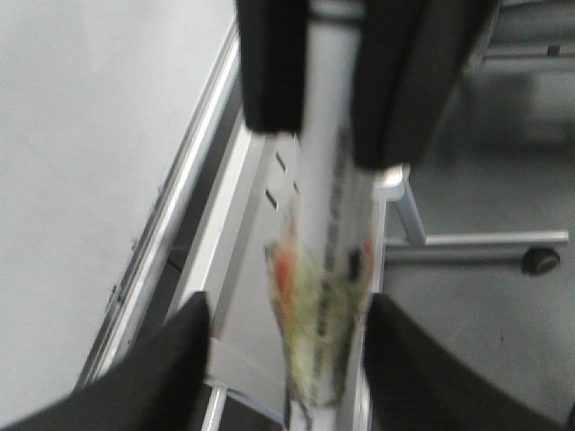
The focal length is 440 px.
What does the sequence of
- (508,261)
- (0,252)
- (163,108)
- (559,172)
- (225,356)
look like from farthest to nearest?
(559,172) → (508,261) → (225,356) → (163,108) → (0,252)

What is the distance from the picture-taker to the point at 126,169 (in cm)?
22.0

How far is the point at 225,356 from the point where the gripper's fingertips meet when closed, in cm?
18.1

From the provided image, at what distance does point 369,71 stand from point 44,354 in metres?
0.174

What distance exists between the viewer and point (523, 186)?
3.412 feet

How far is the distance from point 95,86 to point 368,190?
17.0cm

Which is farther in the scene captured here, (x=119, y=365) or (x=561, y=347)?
(x=561, y=347)

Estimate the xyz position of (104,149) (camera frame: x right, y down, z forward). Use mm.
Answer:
(-86, -23, 208)

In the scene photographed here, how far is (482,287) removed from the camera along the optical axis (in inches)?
36.90

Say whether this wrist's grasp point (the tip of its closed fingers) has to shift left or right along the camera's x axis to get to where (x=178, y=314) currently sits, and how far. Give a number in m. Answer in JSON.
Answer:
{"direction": "left", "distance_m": 0.023}

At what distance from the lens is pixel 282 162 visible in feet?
1.322

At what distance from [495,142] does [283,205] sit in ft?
3.048

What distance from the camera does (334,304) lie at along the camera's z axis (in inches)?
3.67

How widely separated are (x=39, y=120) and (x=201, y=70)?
126 millimetres

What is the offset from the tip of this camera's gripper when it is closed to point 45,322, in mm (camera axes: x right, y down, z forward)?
(-95, 16, 60)

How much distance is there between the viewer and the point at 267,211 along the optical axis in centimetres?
36.7

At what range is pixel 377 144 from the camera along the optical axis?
69mm

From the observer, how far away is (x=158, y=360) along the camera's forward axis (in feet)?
0.259

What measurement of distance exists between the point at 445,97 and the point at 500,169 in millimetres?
1130

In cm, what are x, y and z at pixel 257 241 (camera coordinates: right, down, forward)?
(-2.4, 3.5, 34.6)

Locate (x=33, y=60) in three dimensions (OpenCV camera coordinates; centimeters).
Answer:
(-10.2, -5.5, 18.0)

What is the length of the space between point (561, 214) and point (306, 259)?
1.055m

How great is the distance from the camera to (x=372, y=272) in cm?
10.0

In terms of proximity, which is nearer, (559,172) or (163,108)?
(163,108)

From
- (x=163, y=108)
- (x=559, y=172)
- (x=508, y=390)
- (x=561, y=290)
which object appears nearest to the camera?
(x=163, y=108)

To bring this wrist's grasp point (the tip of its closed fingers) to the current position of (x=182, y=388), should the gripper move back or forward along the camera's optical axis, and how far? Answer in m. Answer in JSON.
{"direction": "back", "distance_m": 0.024}

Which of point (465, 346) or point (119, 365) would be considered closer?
point (119, 365)
